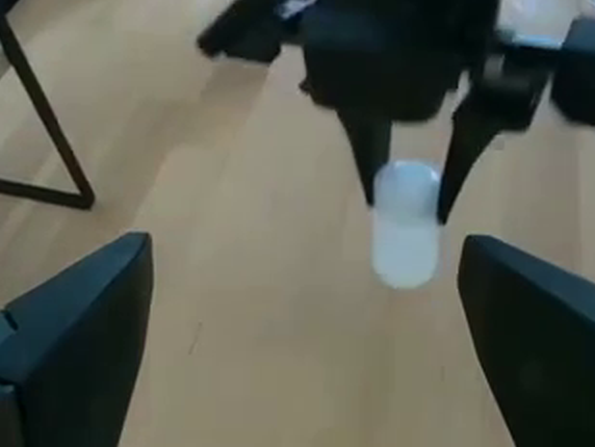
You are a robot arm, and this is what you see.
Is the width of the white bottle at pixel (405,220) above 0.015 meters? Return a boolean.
true

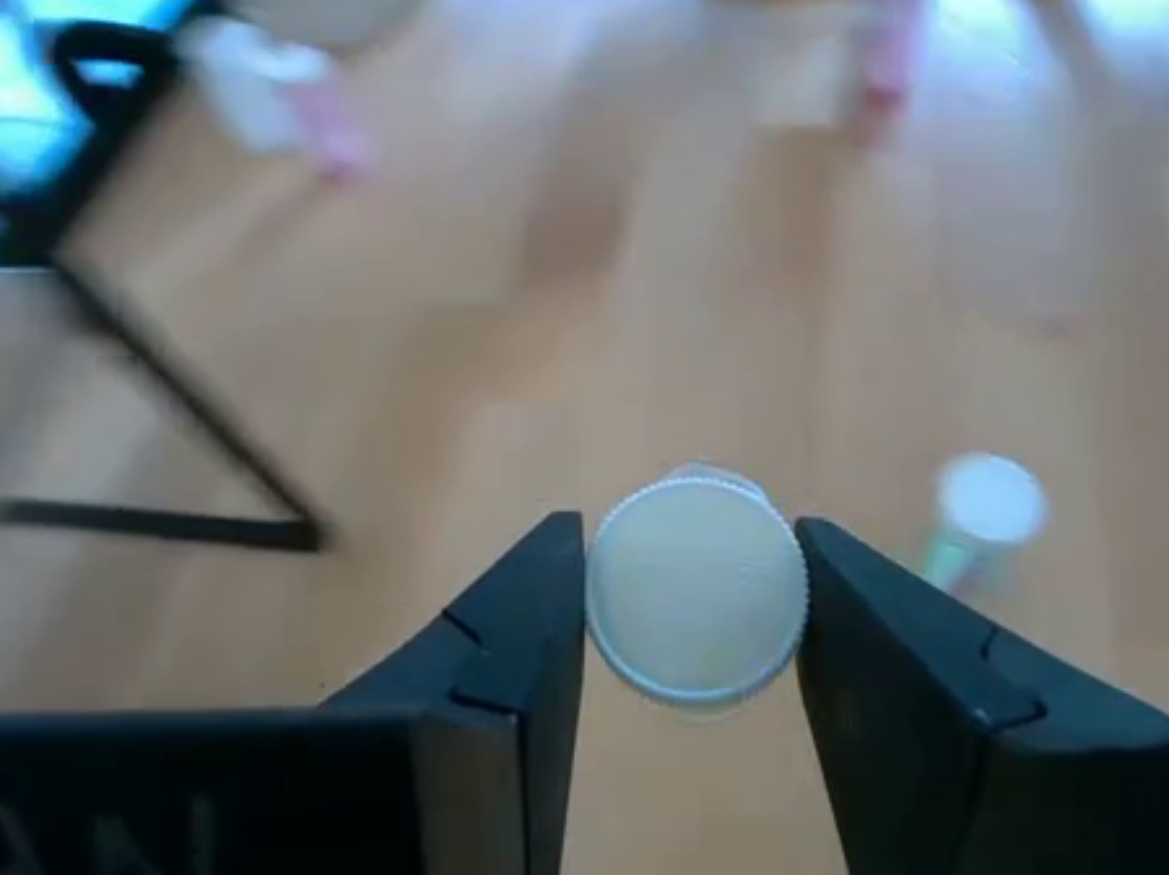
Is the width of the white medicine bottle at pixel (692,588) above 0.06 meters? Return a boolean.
false

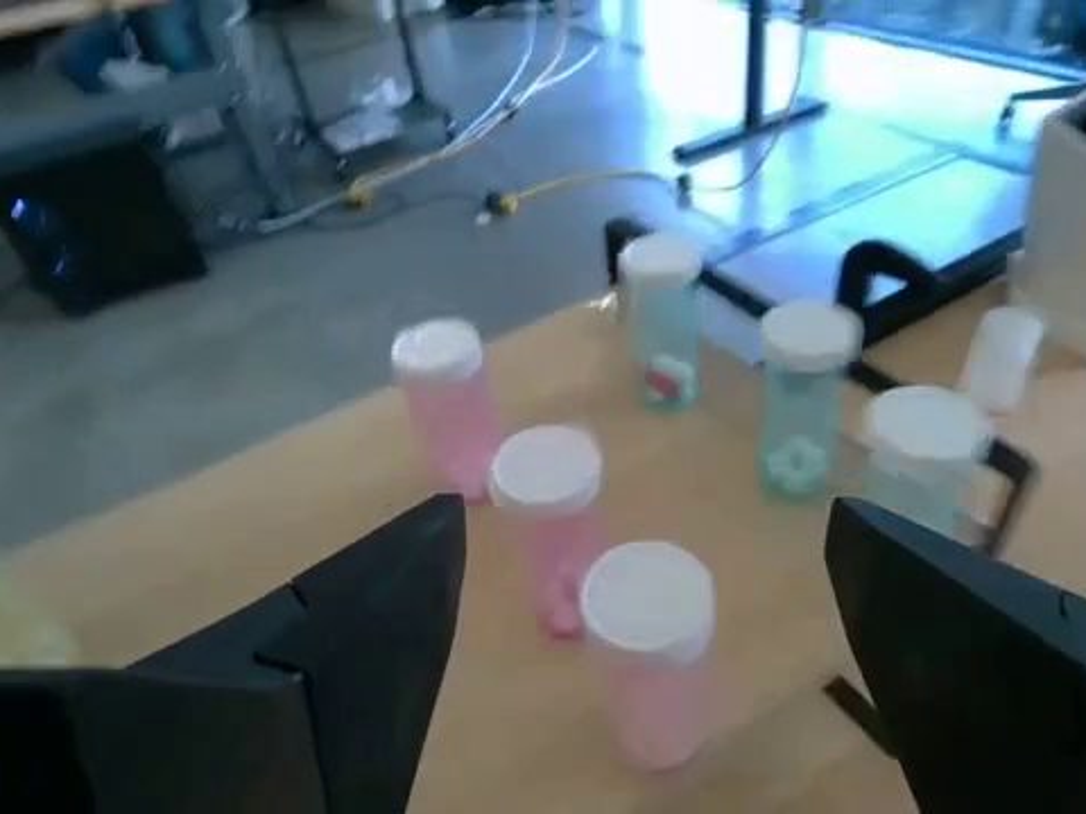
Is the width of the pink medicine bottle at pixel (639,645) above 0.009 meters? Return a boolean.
true

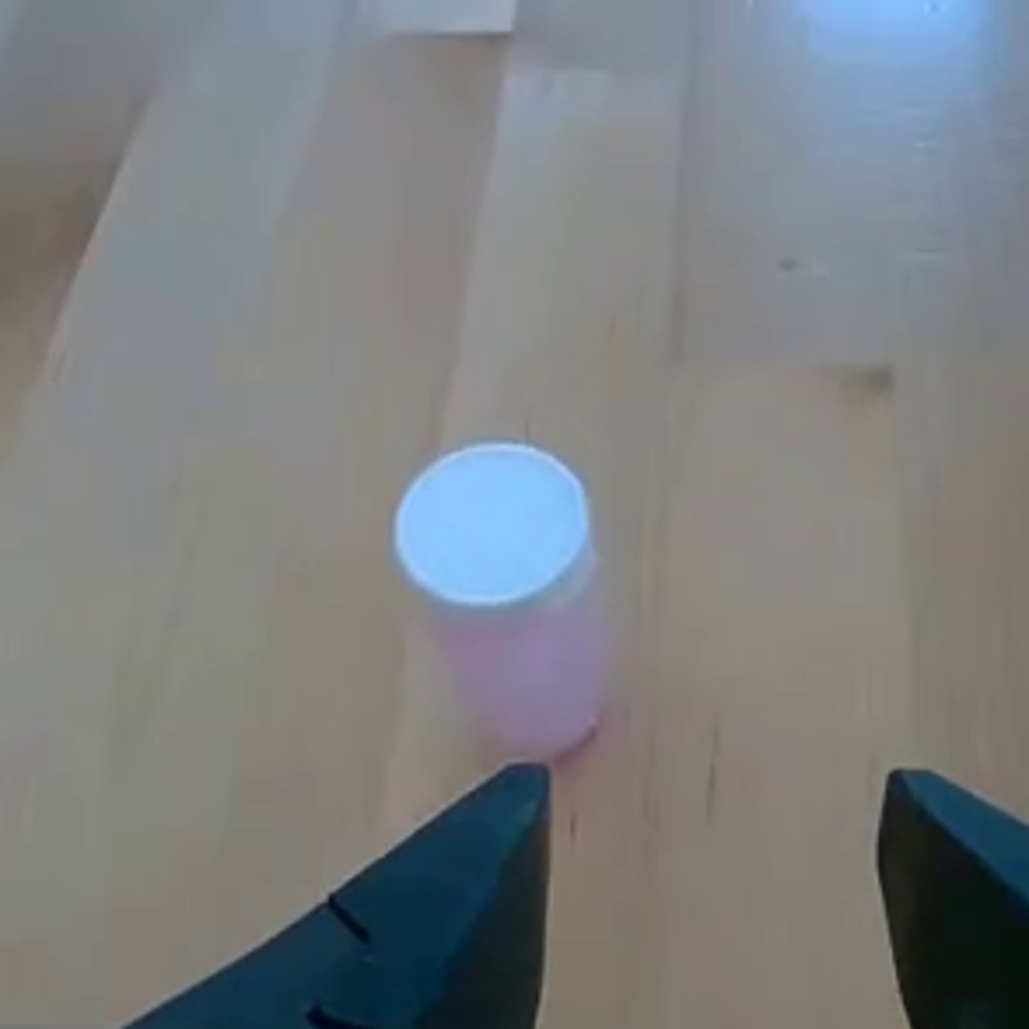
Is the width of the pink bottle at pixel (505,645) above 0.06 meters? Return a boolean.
false

